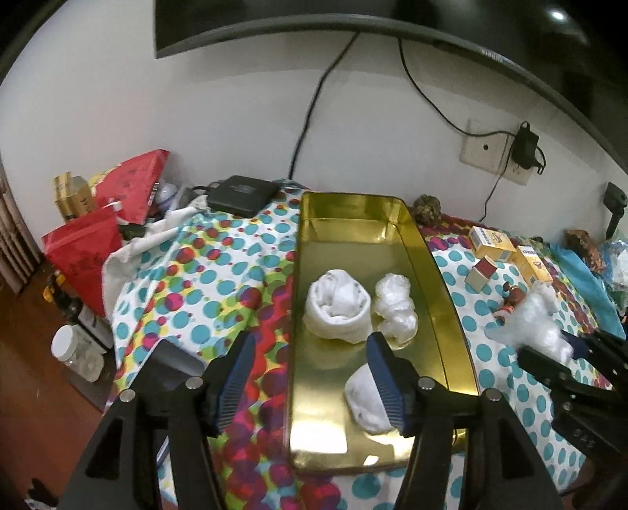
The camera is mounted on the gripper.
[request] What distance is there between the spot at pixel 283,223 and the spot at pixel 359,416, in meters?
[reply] 0.291 m
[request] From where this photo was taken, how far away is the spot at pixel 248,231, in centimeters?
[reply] 34.9 cm
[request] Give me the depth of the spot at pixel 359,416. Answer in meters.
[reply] 0.162 m
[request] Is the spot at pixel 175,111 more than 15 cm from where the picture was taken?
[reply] yes
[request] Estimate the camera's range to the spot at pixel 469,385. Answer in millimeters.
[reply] 154 mm
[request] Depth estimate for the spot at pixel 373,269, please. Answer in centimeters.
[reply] 30.2 cm
